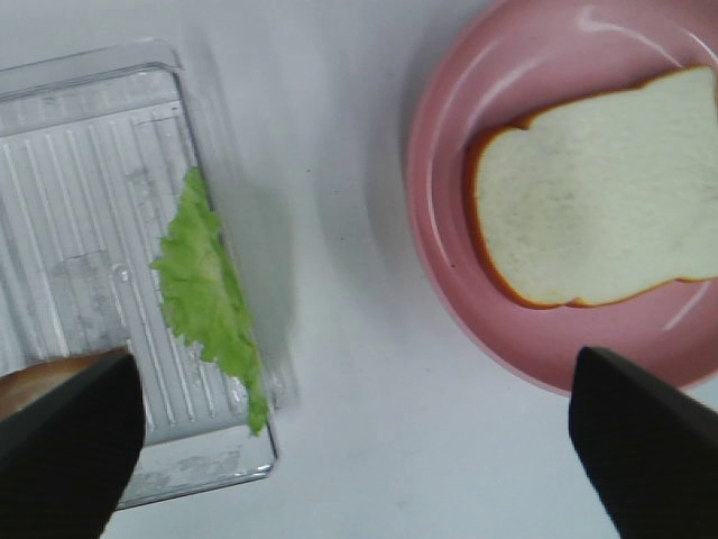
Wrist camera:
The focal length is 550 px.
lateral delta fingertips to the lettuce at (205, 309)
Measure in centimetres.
7.4 centimetres to the left.

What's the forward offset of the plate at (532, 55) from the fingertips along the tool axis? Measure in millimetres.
198 millimetres.

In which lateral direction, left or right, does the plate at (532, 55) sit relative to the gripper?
Right.

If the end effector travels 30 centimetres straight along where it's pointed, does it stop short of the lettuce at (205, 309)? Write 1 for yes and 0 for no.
0

